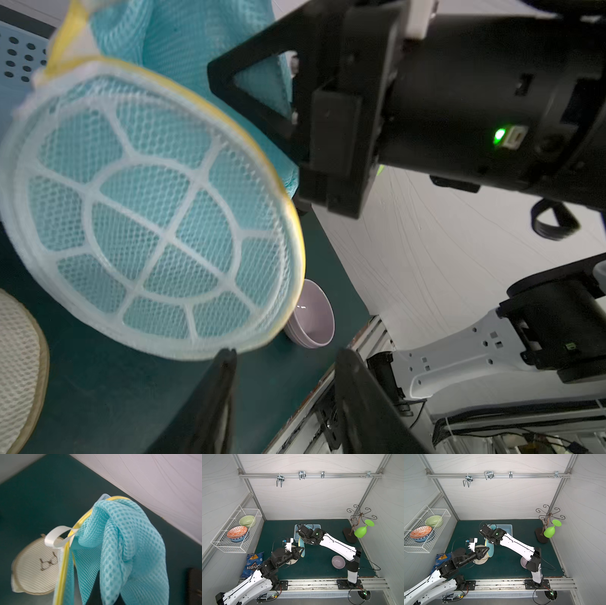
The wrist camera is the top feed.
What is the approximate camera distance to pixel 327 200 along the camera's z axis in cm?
10.7

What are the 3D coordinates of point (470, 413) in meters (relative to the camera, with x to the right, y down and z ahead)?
(0.428, 0.450, 0.700)

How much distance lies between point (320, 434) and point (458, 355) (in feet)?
0.824

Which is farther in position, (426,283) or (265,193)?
(426,283)

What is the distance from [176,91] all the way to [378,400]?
0.393ft

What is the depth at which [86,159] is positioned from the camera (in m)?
0.114

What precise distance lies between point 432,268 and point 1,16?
0.962 m

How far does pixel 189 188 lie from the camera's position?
0.402 feet

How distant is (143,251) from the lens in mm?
141

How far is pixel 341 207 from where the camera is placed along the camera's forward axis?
106 mm

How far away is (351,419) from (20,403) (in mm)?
269

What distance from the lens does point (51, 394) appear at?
225 millimetres

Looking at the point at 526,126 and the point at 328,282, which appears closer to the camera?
the point at 526,126

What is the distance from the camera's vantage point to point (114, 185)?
123mm

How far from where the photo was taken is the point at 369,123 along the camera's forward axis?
83mm

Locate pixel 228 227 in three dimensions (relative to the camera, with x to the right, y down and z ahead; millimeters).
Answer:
(-39, 0, 132)

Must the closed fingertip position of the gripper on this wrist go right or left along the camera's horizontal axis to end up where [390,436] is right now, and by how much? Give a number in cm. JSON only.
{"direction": "right", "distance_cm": 2.6}

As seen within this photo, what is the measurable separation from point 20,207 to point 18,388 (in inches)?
6.53

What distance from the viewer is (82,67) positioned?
9.3cm

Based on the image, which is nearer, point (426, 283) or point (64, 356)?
point (64, 356)

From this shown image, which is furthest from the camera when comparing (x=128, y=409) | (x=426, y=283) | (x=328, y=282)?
(x=426, y=283)

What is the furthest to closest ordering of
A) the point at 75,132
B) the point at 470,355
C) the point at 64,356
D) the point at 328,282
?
1. the point at 328,282
2. the point at 470,355
3. the point at 64,356
4. the point at 75,132

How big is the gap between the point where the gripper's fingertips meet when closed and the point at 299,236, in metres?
0.053

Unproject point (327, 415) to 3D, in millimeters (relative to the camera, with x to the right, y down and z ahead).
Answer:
(42, 305, 454)

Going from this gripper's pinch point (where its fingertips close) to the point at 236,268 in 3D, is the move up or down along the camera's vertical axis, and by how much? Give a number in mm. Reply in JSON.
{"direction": "up", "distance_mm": 26}

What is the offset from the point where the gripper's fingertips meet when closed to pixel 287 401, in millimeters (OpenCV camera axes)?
(-20, 213, 317)

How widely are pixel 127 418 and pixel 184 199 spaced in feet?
0.884
